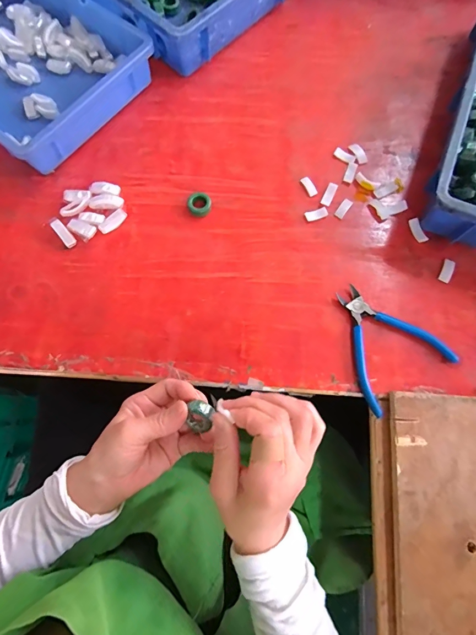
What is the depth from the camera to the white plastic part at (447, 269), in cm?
46.3
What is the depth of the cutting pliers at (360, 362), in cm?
43.5
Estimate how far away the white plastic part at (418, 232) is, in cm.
47.7
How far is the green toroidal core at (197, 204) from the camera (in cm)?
48.6
